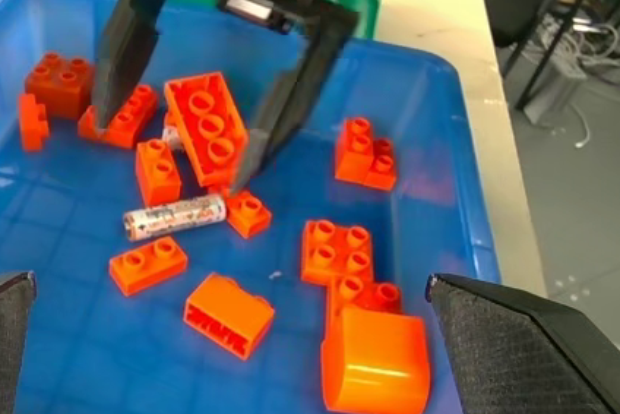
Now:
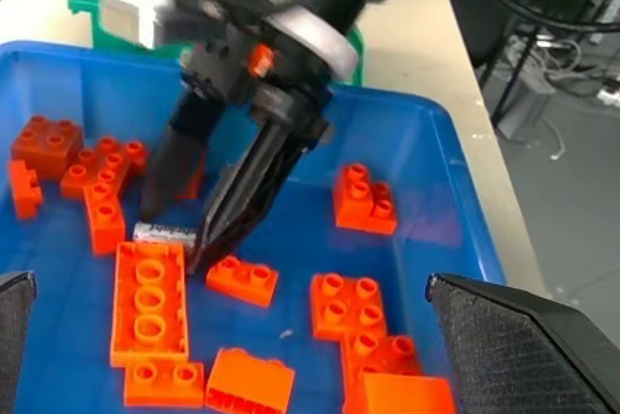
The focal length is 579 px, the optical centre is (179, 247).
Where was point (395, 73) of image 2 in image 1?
[410, 33]
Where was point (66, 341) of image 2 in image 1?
[62, 266]
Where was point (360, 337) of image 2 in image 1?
[346, 280]
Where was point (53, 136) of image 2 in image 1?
[66, 73]
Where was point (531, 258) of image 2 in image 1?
[524, 219]
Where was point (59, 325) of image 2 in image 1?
[56, 250]
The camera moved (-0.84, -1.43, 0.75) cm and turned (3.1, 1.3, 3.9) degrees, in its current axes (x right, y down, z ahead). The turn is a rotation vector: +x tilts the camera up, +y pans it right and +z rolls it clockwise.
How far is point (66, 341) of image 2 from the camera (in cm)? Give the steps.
In image 1: (62, 266)
Lens distortion: small
Without the rotation = (62, 266) rotated by (-3.1, -1.3, -3.9) degrees = (50, 306)
Disparity in y = 306 − 341 = -35 px
Pixels from centre = 306 − 247 = 59 px
Depth = (focal length × move down − pixels from centre × move ahead) / disparity = (579 × (-1.43) − 59 × 0.75) / (-35) = (-827.97 − 44.25) / (-35) = -872.22 / (-35) = 24.9 cm
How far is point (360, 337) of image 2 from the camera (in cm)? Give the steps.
In image 1: (346, 280)
Lens distortion: small
Without the rotation = (346, 280) rotated by (-3.1, -1.3, -3.9) degrees = (335, 300)
Disparity in y = 300 − 337 = -37 px
Pixels from centre = 300 − 247 = 53 px
Depth = (focal length × move down − pixels from centre × move ahead) / disparity = (579 × (-1.43) − 53 × 0.75) / (-37) = (-827.97 − 39.75) / (-37) = -867.72 / (-37) = 23.5 cm
